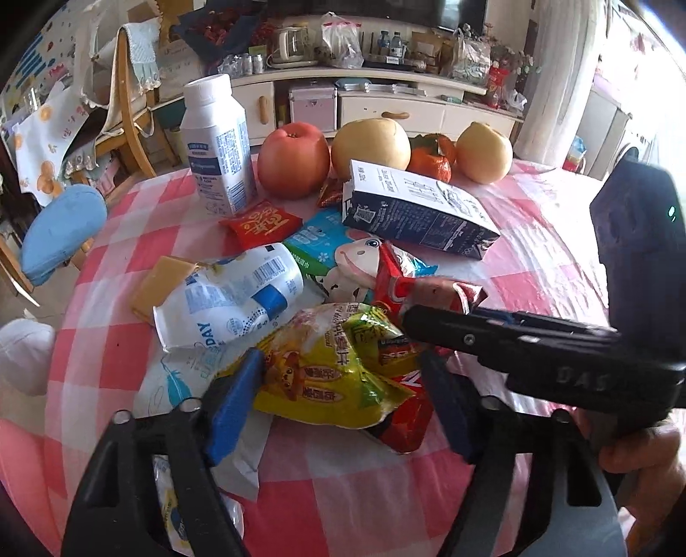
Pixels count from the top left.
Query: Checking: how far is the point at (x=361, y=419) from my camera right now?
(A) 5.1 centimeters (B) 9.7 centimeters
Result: (B) 9.7 centimeters
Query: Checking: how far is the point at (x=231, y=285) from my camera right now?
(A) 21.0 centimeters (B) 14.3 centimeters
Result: (B) 14.3 centimeters
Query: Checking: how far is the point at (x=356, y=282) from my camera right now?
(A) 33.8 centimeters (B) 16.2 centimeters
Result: (B) 16.2 centimeters
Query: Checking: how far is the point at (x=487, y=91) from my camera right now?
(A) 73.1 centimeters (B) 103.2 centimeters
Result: (B) 103.2 centimeters
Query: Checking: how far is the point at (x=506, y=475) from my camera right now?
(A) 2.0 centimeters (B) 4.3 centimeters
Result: (B) 4.3 centimeters
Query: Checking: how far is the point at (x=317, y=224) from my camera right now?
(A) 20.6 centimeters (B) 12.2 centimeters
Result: (A) 20.6 centimeters
